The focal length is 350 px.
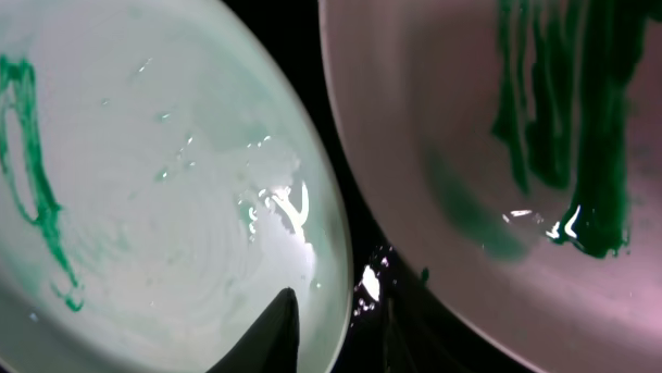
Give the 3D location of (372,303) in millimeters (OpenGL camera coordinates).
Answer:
(14, -38, -115)

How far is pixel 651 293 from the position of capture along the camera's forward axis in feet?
0.294

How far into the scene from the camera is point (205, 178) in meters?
0.118

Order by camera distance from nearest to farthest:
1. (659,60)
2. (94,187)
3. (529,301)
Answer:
1. (659,60)
2. (529,301)
3. (94,187)

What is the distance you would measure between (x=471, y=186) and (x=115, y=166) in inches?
4.69

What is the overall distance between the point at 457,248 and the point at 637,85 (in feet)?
0.177

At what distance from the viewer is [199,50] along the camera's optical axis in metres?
0.103

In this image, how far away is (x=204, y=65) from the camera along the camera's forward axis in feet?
0.341

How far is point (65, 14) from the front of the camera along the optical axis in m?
0.107

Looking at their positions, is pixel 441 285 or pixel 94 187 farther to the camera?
pixel 94 187

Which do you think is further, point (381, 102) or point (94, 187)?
point (94, 187)

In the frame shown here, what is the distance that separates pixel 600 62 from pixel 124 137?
138mm

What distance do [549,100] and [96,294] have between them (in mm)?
180

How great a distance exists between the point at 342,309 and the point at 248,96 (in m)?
0.071

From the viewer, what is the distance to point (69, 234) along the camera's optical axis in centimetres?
14.2

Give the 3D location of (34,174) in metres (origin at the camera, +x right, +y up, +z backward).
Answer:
(-0.115, 0.005, -0.136)

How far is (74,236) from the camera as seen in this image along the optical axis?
14.2cm

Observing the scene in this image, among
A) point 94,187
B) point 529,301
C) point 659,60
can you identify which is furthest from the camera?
point 94,187

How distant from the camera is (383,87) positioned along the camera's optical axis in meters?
0.083

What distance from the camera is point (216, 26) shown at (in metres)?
0.097

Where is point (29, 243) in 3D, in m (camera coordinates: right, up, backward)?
(-0.128, -0.024, -0.150)

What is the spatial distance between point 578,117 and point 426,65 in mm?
37

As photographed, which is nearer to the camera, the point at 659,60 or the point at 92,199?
the point at 659,60
